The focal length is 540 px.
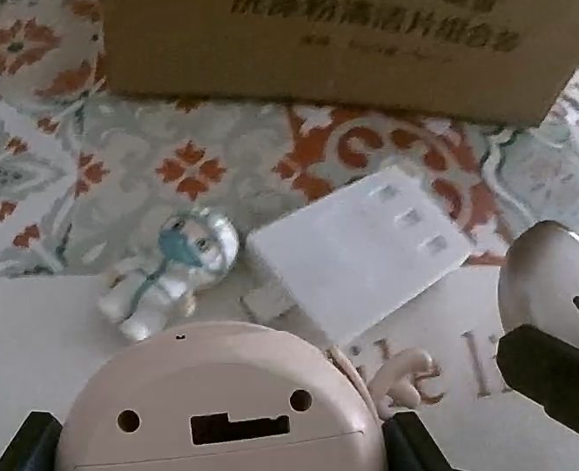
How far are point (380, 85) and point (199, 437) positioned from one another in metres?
0.19

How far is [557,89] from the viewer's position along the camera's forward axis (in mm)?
252

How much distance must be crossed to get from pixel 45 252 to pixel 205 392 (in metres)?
0.11

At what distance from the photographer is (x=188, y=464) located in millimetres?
93

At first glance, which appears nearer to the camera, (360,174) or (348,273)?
(348,273)

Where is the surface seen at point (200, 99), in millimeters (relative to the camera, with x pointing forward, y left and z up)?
(244, 40, 64)

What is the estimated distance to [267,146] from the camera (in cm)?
23.2

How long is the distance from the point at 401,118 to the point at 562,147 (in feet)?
0.35

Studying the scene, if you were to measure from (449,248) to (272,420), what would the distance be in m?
0.12

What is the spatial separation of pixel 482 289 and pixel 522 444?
0.07m

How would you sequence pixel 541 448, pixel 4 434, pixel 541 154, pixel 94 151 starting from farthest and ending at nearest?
pixel 541 154
pixel 94 151
pixel 541 448
pixel 4 434

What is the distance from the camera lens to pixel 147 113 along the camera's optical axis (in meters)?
0.23

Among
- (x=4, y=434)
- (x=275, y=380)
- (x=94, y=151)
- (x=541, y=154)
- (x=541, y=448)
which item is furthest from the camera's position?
(x=541, y=154)

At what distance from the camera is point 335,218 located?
0.19m

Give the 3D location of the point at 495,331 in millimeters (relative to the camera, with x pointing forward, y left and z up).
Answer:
(197, -82, -36)

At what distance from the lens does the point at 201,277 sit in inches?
6.45

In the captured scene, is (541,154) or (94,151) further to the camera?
(541,154)

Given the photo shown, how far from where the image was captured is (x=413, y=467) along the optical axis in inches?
3.72

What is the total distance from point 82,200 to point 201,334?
11.8cm

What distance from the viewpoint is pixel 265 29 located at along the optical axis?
211 millimetres

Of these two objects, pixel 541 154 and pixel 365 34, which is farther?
pixel 541 154

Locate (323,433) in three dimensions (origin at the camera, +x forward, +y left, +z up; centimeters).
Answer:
(9.9, -0.7, -3.8)

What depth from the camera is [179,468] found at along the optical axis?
9.3 cm
